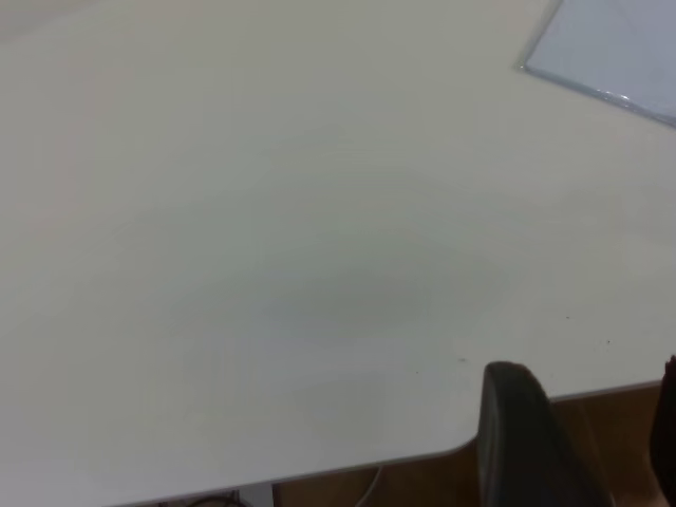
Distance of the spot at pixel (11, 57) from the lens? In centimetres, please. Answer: about 63.0 cm
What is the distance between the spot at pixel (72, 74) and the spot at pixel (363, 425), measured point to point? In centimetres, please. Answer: about 42.7 cm
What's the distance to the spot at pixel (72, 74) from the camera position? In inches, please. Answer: about 24.3 in
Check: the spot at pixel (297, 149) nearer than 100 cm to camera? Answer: yes
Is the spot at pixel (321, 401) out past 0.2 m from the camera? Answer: yes
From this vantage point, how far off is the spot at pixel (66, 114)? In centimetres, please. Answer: about 59.7 cm
